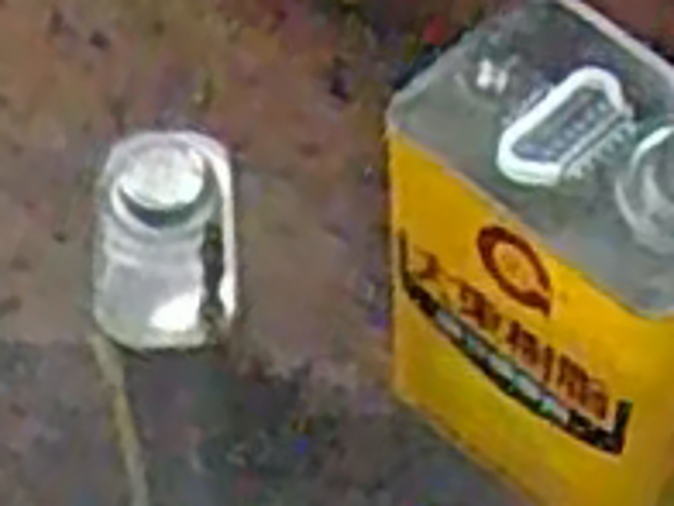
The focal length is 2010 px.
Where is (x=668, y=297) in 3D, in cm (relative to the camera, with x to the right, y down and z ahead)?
(13.4, 1.8, 81.2)

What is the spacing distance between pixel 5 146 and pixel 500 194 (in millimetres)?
407

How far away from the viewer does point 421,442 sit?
3.348 ft

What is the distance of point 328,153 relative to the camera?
3.634 ft

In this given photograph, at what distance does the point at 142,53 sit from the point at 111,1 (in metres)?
0.05

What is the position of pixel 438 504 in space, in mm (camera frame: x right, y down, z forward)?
(51, 126, 1007)

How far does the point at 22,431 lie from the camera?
3.463 feet

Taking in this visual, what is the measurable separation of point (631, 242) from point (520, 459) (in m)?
0.19

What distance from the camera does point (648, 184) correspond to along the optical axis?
2.731 feet

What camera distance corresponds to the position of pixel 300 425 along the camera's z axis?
103.8 centimetres

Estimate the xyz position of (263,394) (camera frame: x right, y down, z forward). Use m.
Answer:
(-0.039, 0.074, 1.049)

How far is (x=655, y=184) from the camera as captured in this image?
833mm

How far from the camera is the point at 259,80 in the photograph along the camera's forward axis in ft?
3.80

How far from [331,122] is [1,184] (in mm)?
191

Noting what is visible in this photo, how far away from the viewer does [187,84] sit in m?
1.17

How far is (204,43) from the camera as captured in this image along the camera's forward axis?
1188 millimetres
